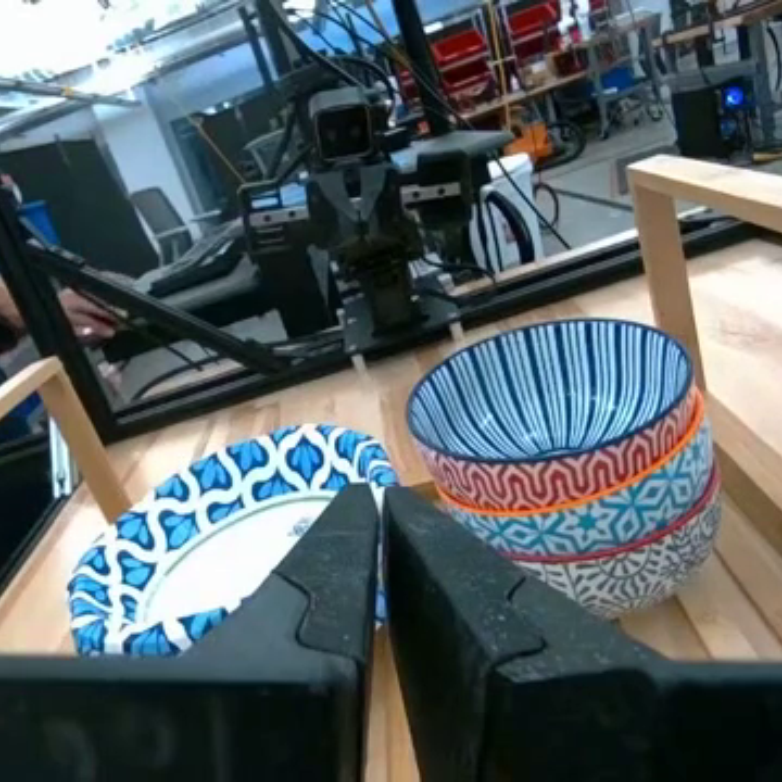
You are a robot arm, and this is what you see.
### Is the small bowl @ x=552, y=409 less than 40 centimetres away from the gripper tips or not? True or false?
True

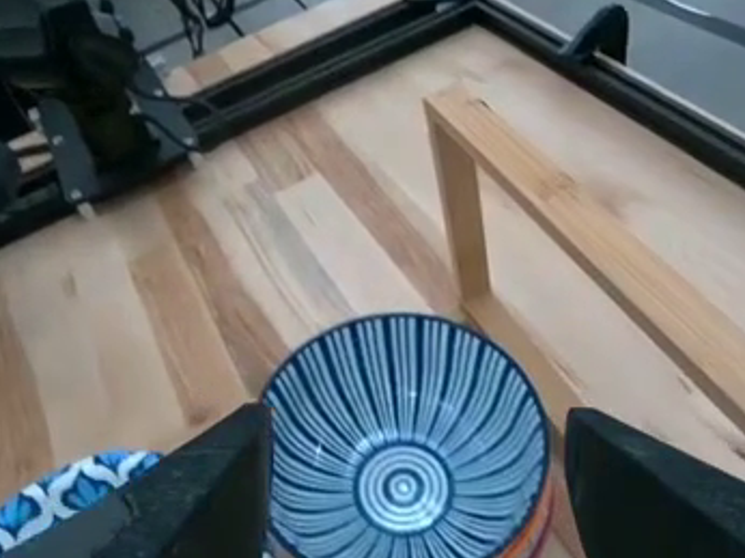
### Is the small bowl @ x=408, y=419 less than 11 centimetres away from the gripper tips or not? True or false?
False

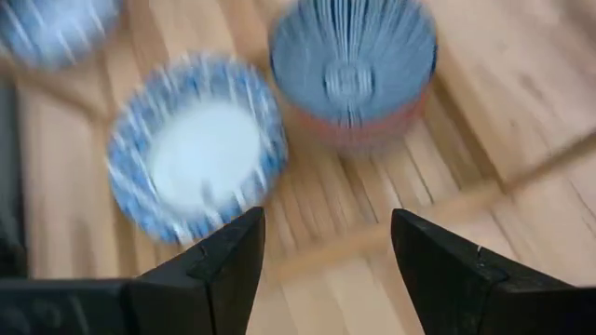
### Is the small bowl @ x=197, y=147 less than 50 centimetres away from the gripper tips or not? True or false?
True

